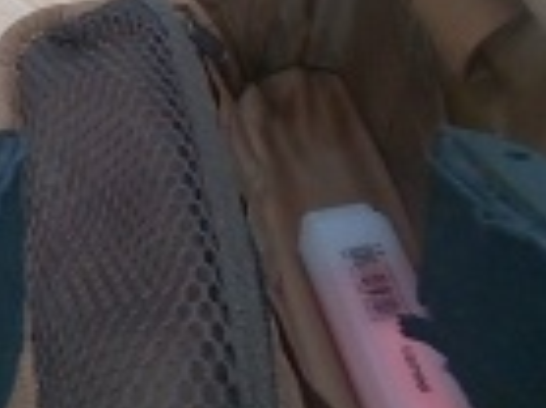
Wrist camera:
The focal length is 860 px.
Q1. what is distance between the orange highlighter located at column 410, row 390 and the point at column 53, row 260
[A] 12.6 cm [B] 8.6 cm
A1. B

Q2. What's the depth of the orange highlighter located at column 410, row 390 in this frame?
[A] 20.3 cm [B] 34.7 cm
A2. A

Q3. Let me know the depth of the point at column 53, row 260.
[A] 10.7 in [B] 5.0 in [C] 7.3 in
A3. C

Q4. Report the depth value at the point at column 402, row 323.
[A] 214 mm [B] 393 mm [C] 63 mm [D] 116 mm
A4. A

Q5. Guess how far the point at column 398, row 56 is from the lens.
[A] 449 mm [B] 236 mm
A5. B

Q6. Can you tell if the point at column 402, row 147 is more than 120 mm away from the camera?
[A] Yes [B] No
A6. A

